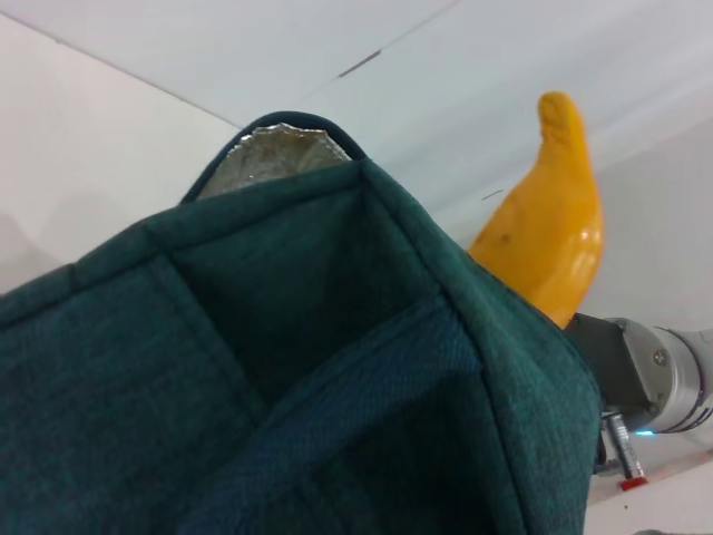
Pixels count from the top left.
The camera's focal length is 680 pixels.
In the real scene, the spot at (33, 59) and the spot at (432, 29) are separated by 35 cm, point to point.
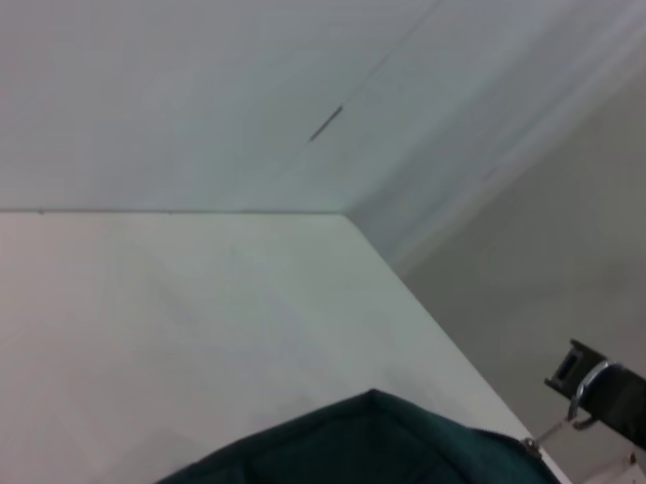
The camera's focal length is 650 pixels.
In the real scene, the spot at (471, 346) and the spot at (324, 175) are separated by 101 cm, point to point.
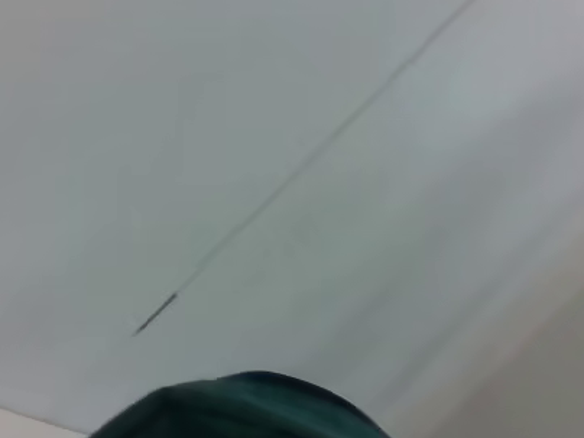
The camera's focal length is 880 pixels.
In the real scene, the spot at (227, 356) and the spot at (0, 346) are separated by 27 cm, point to point.
